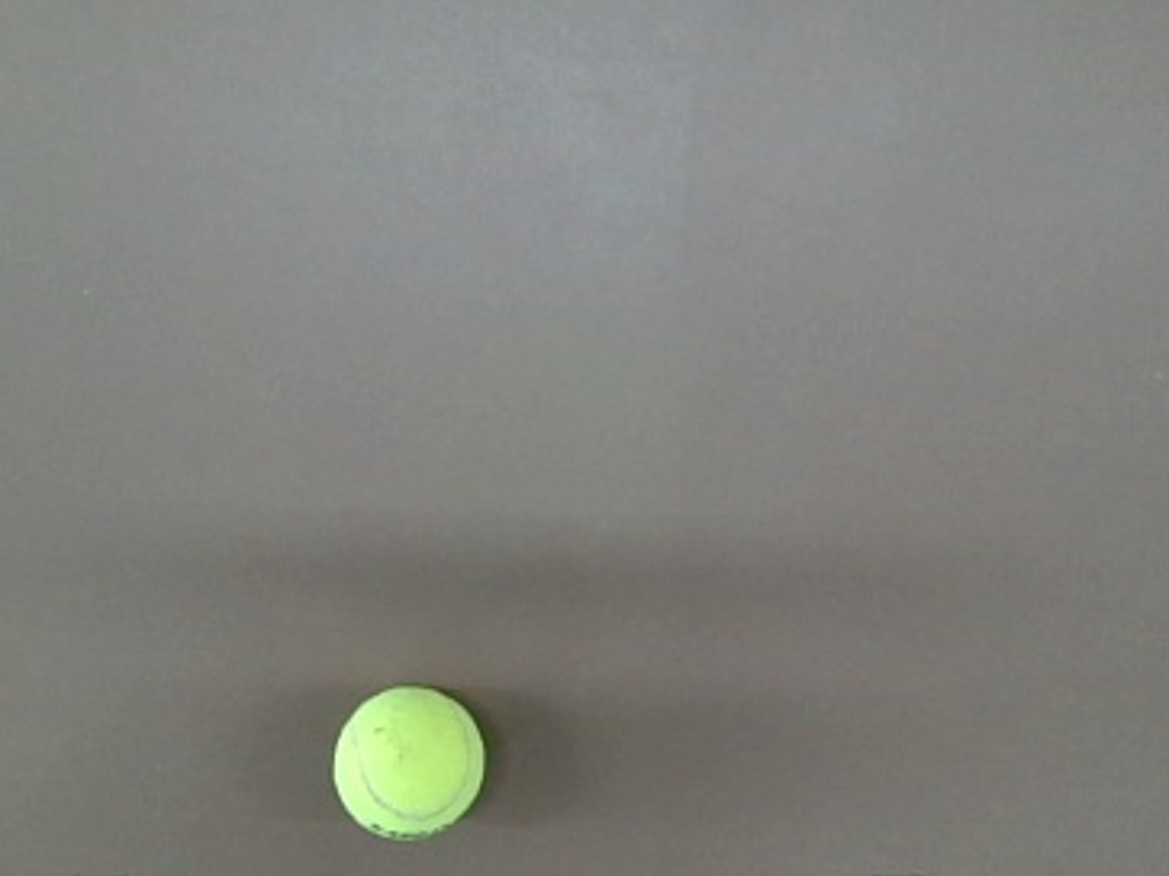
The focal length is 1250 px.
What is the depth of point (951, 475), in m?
0.573
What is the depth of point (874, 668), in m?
0.582
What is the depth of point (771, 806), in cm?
58.9
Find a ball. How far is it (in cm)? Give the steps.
Pixel: (413, 755)
Edges: (410, 687), (410, 838)
Apparent span = 838 - 687 = 151 px
Physical span ≈ 6.4 cm
Depth = focal length × physical span / apparent span = 1250 × 6.4 / 151 = 53.0 cm
